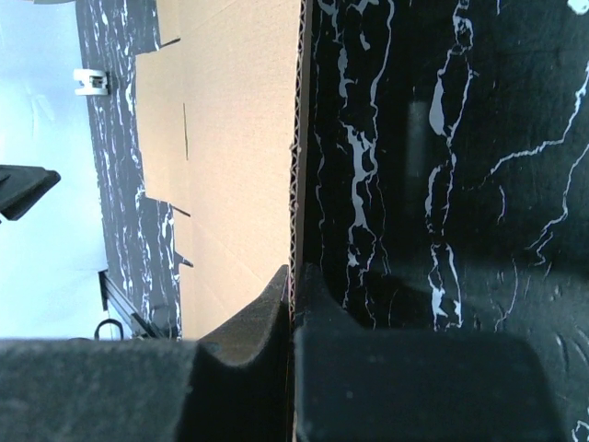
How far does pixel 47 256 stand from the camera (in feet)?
2.70

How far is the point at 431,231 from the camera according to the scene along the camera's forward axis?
0.21 meters

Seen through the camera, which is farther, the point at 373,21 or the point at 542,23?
the point at 373,21

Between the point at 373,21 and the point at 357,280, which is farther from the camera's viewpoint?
the point at 357,280

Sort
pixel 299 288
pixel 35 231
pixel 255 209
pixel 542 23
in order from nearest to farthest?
pixel 299 288
pixel 542 23
pixel 255 209
pixel 35 231

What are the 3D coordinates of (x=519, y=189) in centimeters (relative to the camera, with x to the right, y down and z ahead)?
(9.9, -1.4, 16.9)

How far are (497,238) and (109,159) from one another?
2.197ft

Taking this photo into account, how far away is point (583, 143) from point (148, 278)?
60.0 cm

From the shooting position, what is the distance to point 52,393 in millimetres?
31

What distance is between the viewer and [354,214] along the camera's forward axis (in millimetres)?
252

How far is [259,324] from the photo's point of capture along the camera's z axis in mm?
87

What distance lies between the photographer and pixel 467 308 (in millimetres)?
198

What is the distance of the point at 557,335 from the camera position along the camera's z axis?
0.540 feet

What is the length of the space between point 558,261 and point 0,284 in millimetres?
922

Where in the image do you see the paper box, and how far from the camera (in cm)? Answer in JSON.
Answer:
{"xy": [232, 138], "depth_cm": 35.9}

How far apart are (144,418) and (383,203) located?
213 millimetres

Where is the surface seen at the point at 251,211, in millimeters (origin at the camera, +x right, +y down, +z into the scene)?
(-37, -8, 352)

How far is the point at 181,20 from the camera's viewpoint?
0.40 m
